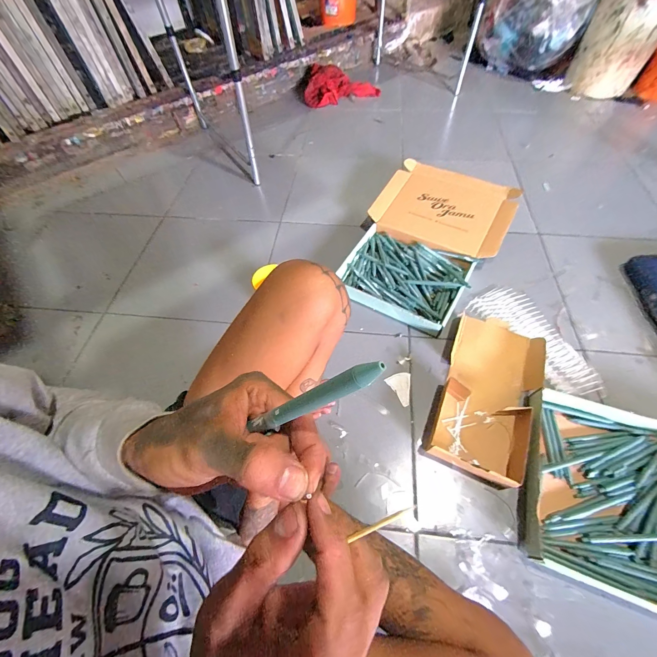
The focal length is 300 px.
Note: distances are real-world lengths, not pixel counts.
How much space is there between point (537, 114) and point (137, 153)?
1.632m

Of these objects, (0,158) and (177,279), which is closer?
(177,279)

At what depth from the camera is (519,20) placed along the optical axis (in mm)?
1270

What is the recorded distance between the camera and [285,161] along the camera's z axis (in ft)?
3.877

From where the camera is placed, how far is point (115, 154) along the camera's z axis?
115.6 centimetres

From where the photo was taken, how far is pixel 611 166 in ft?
3.321

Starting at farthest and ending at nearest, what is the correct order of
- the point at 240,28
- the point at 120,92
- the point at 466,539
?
the point at 240,28
the point at 120,92
the point at 466,539

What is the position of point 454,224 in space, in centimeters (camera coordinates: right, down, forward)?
(35.5, -29.3, 85.1)

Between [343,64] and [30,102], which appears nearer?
[30,102]

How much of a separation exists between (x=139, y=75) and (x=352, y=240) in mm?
1143

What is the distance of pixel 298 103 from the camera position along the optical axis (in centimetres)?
136.3

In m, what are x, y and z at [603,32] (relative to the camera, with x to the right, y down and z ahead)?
(1.026, -1.104, 1.126)

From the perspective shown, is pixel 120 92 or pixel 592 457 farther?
pixel 120 92

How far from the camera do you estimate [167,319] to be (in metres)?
0.803

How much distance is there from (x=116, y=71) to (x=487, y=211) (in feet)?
4.687

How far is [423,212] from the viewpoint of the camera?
2.903ft

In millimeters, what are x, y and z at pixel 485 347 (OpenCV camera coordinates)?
(369, 44, 710)

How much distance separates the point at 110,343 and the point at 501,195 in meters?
1.148

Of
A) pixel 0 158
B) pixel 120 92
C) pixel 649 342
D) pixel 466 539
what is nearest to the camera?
pixel 466 539

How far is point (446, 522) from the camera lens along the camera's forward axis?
0.534 m

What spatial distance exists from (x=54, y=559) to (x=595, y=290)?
3.610 feet

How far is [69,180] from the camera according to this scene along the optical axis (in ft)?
3.599

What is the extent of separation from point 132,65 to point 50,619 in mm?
1638
